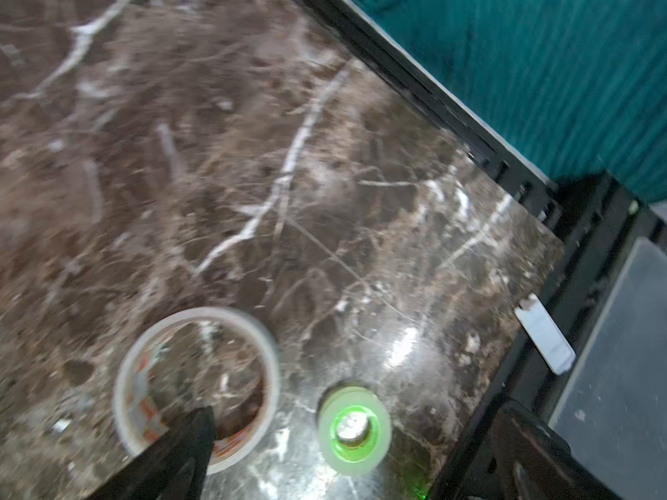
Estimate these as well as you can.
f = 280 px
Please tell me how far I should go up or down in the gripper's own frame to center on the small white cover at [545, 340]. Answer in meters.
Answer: down: 0.073 m
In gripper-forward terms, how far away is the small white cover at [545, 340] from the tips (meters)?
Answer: 0.116 m
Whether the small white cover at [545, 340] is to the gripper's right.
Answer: yes
